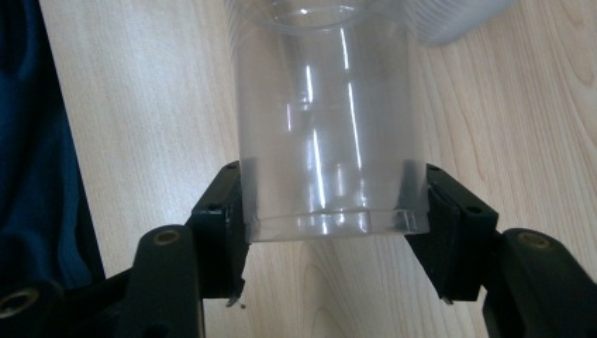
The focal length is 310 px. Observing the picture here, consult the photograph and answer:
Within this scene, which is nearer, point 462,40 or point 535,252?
point 535,252

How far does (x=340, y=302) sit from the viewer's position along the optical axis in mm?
201

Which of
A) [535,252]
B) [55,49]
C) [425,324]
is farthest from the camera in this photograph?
[425,324]

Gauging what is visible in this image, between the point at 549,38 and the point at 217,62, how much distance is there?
230 millimetres

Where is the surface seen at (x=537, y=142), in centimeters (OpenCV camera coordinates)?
(16.8, -1.8, 21.4)

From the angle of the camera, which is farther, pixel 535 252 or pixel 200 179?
pixel 200 179

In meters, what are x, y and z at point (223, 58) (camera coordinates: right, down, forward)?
(-0.048, -0.070, 0.194)

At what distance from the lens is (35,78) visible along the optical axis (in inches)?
8.36

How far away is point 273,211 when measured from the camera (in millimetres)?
74

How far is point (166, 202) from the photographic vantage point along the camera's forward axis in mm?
191

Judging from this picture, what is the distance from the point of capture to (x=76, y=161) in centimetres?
23.3

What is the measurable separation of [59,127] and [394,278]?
0.266 m

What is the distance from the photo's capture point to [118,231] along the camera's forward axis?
0.189m

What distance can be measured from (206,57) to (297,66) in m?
0.142

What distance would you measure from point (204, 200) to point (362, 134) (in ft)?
0.136

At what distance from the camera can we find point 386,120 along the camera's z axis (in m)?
0.075

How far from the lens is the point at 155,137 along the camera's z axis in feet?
0.626

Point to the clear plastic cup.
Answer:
(331, 127)
